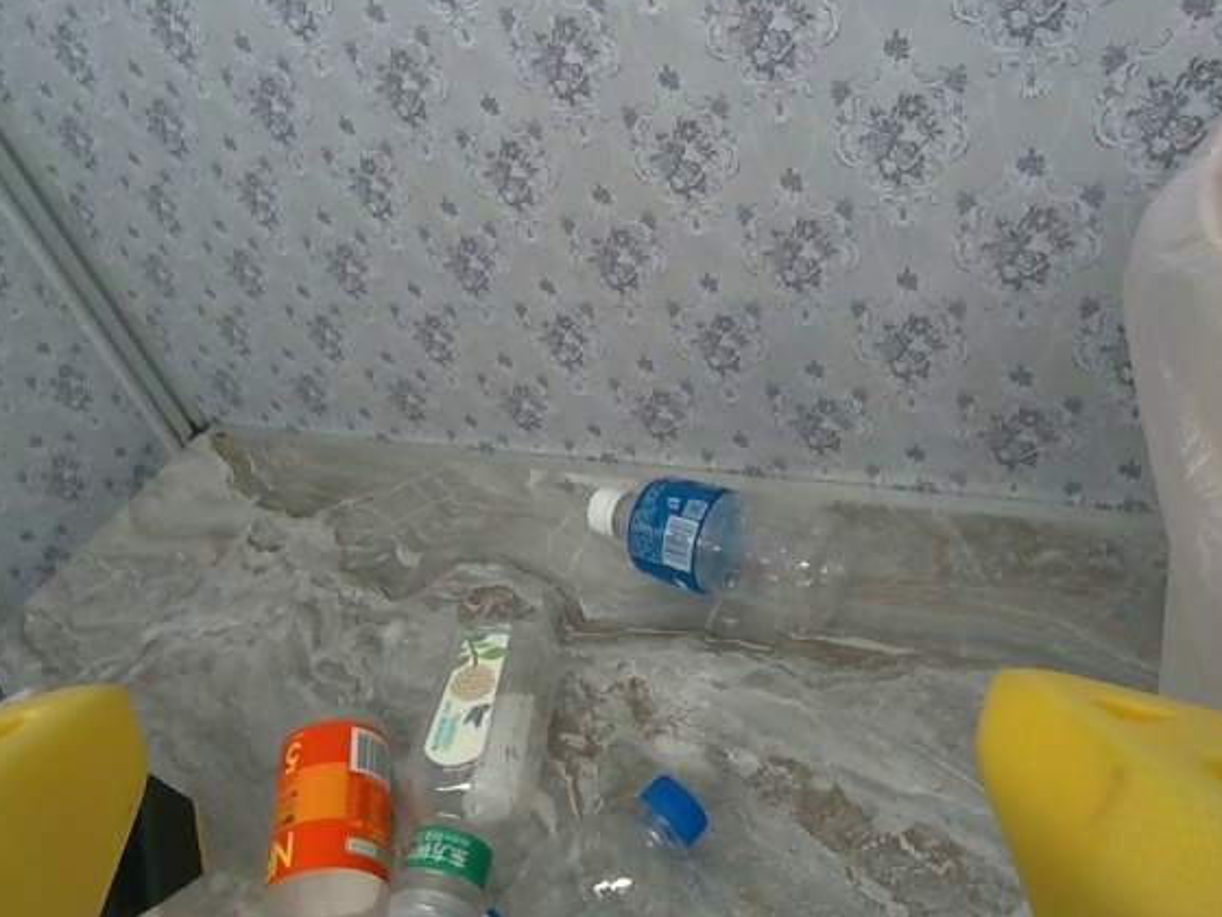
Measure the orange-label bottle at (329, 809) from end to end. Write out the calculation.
Physical size ≈ 7.1 cm
Opposite edges: (329, 721), (329, 867)
Size in the image = 867 − 721 = 146 px
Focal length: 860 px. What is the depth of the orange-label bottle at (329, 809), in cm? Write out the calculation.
Distance from the camera = focal length × physical size / size in the image = 860 × 7.1 / 146 = 41.8 cm
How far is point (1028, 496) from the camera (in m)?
0.527
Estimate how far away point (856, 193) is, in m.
0.456
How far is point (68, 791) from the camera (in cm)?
8.2
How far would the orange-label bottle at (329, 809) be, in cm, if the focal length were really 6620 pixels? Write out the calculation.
Distance from the camera = focal length × physical size / size in the image = 6620 × 7.1 / 146 = 321.9 cm
